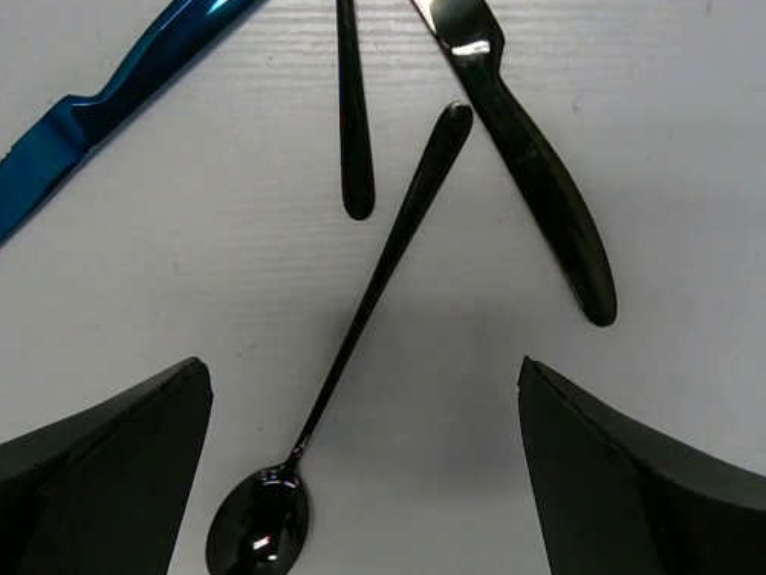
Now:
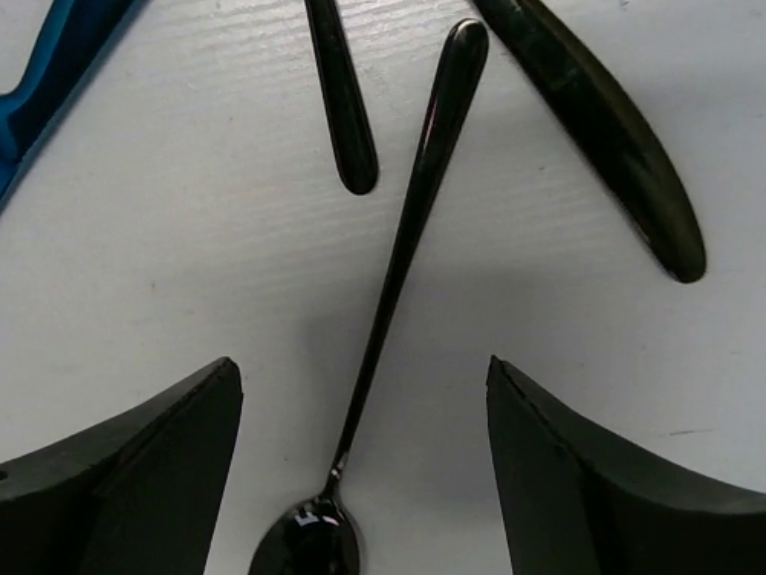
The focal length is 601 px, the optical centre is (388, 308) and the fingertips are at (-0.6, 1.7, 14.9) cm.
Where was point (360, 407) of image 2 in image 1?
[328, 396]
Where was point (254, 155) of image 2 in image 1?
[278, 176]
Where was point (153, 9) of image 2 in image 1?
[218, 53]
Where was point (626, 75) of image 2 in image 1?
[570, 162]
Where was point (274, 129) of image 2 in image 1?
[298, 158]
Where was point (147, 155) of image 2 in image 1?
[191, 162]
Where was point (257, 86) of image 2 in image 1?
[290, 123]
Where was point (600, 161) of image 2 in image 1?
[545, 223]
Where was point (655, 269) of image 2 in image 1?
[577, 313]
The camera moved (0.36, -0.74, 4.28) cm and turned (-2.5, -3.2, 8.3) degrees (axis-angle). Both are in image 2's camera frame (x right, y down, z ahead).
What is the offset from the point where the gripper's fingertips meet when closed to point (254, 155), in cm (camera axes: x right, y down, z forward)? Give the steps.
Same point in image 1: (278, 176)
Lens distortion: small
Corrected for the turn = (278, 176) rotated by (2.5, 3.2, -8.3) degrees = (292, 165)
Disparity in x = 292 - 254 = 38 px
Pixels from centre = 292 - 388 = -96 px
Depth = (focal length · move right - pixels from centre · move ahead) / disparity = (601 · 0.36 - (-96) · 4.28) / 38 = (216.36 - (-410.88)) / 38 = 627.24 / 38 = 16.5 cm
Right of the camera = (x - centre x) · depth / focal length = (254 - 388) · 16.5 / 601 = -3.7 cm
Down from the camera = (y - centre y) · depth / focal length = (155 - 308) · 16.5 / 601 = -4.2 cm
Offset = (right, down, depth) - fingertips = (-3.7, -4.2, 16.5) - (-0.6, 1.7, 14.9) = (-3.1, -5.9, 1.6) cm
Is that point where the fingertips would close? no
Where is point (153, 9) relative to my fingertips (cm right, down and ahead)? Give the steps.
Same point in image 1: (218, 53)
Lens distortion: small
Corrected for the turn = (218, 53) rotated by (2.5, 3.2, -8.3) degrees = (214, 51)
Disparity in x = 214 - 153 = 61 px
Pixels from centre = 214 - 388 = -174 px
Depth = (focal length · move right - pixels from centre · move ahead) / disparity = (601 · 0.36 - (-174) · 4.28) / 61 = (216.36 - (-744.72)) / 61 = 961.08 / 61 = 15.8 cm
Right of the camera ≈ -6.3 cm
Down from the camera ≈ -8.0 cm
Offset = (right, down, depth) - fingertips = (-6.3, -8.0, 15.8) - (-0.6, 1.7, 14.9) = (-5.7, -9.7, 0.9) cm
Is that point where the fingertips would close? no
